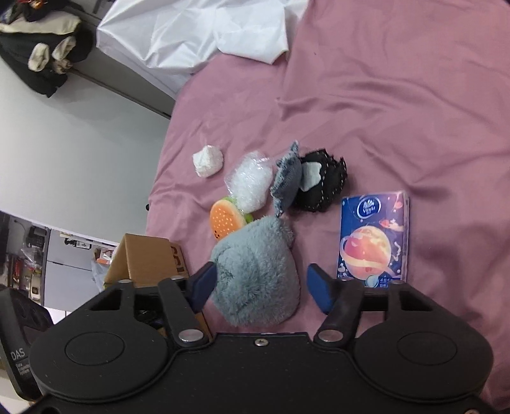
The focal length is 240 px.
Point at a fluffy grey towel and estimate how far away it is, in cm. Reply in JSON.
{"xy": [257, 288], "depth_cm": 16.5}
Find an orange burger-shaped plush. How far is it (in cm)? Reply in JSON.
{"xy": [225, 217], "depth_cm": 24.7}
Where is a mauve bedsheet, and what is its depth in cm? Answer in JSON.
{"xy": [401, 87], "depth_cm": 16.6}
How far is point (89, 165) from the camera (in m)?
1.091
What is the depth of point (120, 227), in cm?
122.3
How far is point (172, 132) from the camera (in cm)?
50.8
